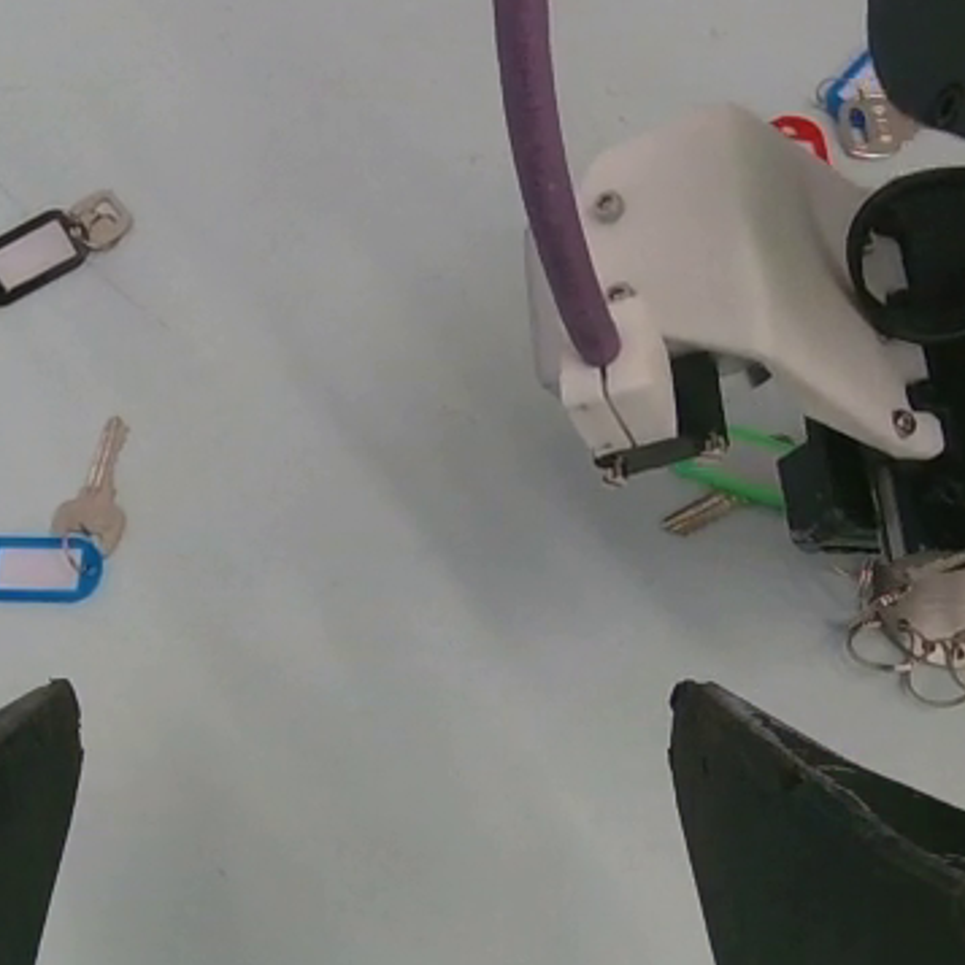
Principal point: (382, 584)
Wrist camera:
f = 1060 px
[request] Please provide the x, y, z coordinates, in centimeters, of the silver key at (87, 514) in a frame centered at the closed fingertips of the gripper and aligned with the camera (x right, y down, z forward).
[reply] (-9.8, -4.1, 20.7)
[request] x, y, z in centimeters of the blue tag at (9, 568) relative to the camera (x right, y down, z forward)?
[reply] (-12.4, -0.5, 35.1)
